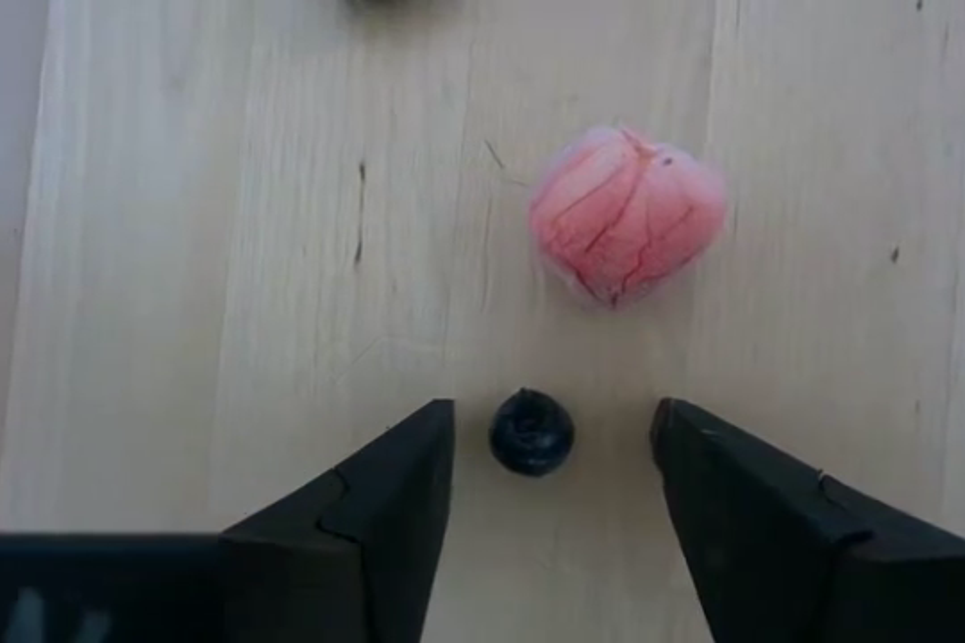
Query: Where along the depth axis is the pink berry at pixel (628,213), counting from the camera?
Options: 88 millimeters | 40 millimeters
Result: 88 millimeters
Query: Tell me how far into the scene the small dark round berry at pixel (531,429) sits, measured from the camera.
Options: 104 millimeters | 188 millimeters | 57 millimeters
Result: 104 millimeters
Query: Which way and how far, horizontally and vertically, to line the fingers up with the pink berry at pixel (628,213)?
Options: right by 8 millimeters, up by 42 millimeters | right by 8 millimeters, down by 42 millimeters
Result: right by 8 millimeters, up by 42 millimeters
